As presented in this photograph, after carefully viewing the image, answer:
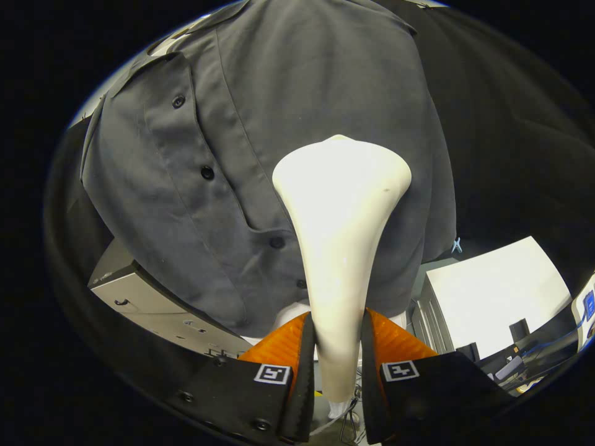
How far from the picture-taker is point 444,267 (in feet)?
1.682

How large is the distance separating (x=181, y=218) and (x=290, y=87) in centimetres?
19.2

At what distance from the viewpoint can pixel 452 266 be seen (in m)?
0.503

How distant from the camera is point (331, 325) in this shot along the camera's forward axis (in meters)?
0.111

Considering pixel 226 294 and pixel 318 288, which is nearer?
pixel 318 288

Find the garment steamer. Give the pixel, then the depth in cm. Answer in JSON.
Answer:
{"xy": [341, 248], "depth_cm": 12.1}

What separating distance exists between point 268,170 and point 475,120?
3.164ft

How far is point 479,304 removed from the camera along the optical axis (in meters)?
0.366

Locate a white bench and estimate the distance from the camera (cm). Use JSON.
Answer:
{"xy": [493, 297], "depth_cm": 35.1}

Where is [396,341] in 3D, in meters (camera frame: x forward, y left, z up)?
(0.079, -0.048, -0.072)

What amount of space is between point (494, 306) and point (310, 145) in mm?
684

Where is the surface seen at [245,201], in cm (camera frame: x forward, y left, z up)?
(19.4, 5.1, 2.4)

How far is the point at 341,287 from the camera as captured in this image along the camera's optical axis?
0.116 metres

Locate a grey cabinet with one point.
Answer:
(139,291)

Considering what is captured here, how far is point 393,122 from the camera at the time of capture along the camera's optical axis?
136 mm

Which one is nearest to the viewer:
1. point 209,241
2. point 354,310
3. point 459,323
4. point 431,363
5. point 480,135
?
point 431,363

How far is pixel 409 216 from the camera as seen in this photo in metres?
0.187

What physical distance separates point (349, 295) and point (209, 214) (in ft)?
0.555

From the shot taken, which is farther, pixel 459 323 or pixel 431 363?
pixel 459 323

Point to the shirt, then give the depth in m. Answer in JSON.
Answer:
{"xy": [257, 124], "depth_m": 0.154}

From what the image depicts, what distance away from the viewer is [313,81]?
128 mm
